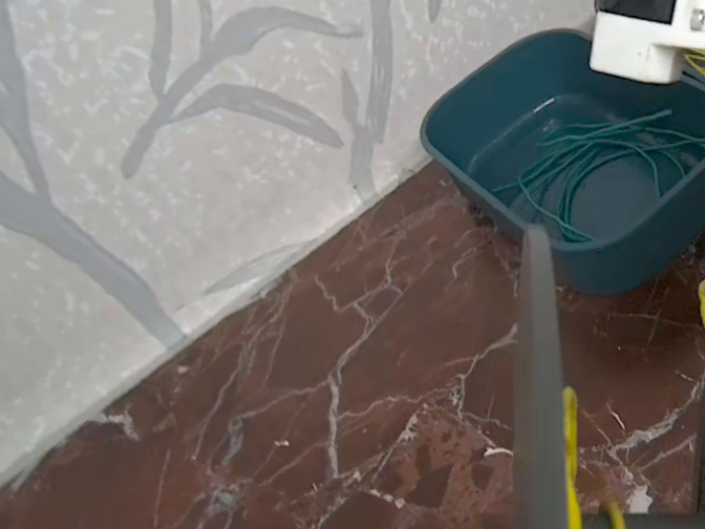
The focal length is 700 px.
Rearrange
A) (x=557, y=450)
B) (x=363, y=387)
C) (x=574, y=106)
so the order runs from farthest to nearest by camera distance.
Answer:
(x=574, y=106)
(x=363, y=387)
(x=557, y=450)

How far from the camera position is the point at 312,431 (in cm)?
52.4

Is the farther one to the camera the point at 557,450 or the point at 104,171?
the point at 104,171

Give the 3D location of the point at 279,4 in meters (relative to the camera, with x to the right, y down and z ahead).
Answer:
(-0.052, -0.196, 0.601)

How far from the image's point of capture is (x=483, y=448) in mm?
442

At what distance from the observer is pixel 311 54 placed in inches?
24.68

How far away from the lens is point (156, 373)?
2.153 ft

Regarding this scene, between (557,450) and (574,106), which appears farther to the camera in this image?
(574,106)

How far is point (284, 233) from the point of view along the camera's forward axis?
2.270 feet

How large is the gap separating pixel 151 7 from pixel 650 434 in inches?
17.79

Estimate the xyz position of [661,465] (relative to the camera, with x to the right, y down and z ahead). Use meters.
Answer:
(0.172, 0.107, 0.372)

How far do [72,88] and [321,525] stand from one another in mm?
341

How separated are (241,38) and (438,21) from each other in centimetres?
17.2

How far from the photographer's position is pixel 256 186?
2.176 ft

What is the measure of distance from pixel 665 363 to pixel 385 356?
0.21 metres

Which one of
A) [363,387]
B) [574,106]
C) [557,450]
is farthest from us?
[574,106]

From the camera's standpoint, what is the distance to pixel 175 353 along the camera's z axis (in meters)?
0.69

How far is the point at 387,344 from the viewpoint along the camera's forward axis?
1.771 ft

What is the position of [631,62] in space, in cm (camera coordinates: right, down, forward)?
(10.0, -6.9, 23.9)

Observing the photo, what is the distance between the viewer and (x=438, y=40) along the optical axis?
2.161 ft

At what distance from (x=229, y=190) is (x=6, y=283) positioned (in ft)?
0.55

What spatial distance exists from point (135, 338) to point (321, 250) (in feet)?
0.56

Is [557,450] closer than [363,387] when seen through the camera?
Yes
